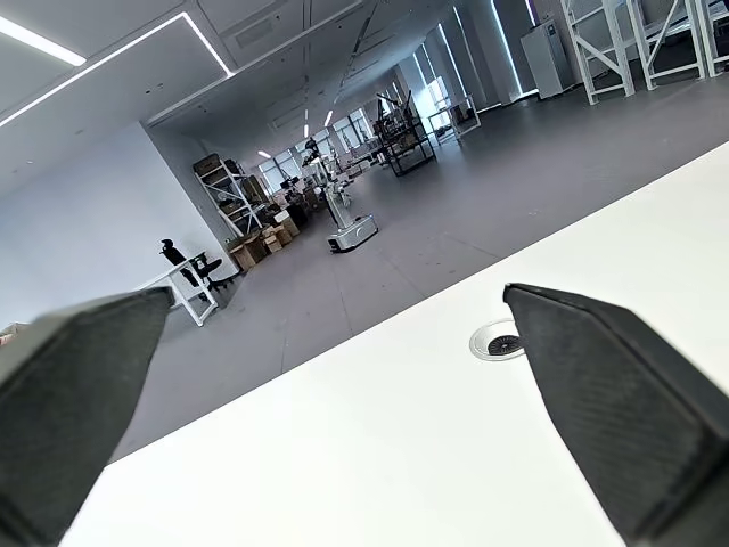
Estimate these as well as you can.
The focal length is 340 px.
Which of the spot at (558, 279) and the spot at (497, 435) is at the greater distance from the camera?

spot at (558, 279)

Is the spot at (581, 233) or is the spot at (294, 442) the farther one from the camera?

spot at (581, 233)

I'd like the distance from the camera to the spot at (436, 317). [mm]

424

